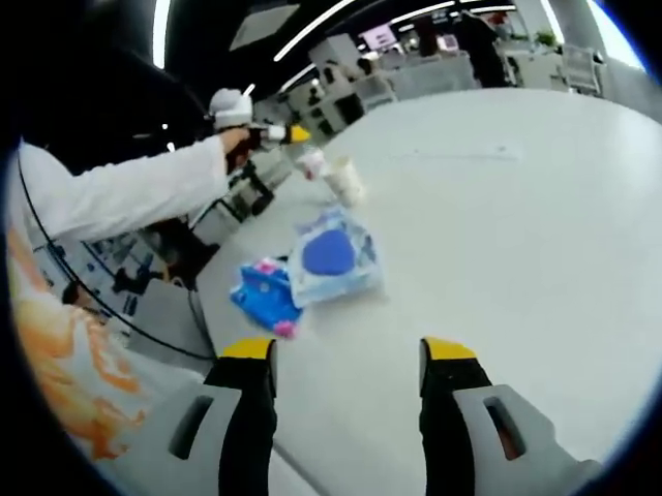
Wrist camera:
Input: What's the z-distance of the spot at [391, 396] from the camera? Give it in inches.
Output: 6.5 in.
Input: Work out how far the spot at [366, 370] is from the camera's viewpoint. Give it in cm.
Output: 19.7 cm.
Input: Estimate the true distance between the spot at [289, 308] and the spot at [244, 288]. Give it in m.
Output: 0.083 m.
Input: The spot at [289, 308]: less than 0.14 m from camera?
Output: No.
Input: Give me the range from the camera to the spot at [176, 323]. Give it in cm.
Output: 35.6 cm.
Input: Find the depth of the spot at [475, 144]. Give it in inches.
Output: 14.3 in.
